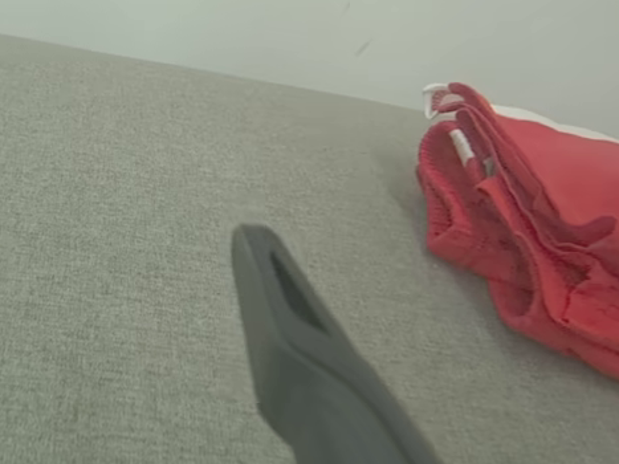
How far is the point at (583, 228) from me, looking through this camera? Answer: around 28.8 cm
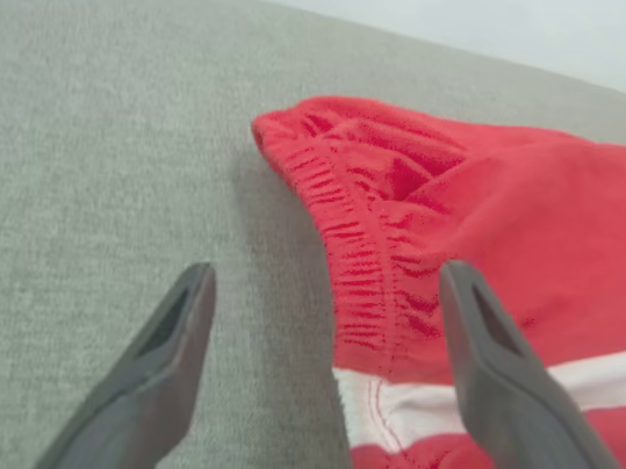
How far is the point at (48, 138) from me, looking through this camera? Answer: around 20.3 cm
